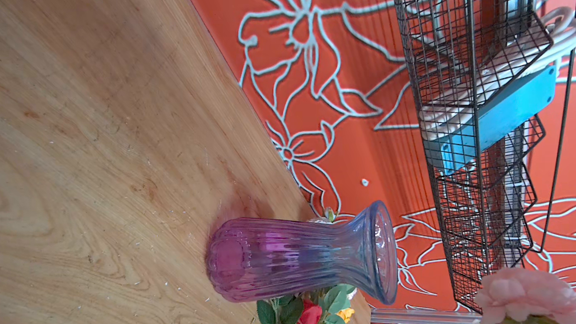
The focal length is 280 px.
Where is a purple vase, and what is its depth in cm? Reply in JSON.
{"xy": [268, 257], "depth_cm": 31.8}
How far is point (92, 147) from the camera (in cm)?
26.3
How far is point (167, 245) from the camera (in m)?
0.317
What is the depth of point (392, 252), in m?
0.328
